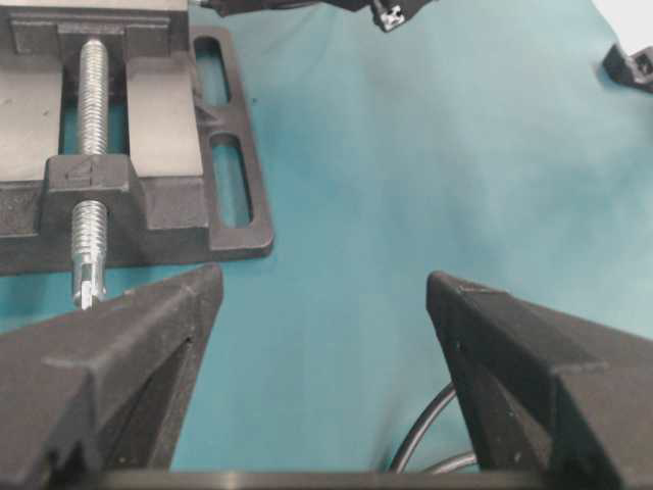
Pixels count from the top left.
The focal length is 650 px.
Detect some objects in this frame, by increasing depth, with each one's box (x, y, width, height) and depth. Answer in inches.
black metal clamp: [0, 0, 273, 275]; 11.9 in
black plastic part: [603, 44, 50, 49]; 19.2 in

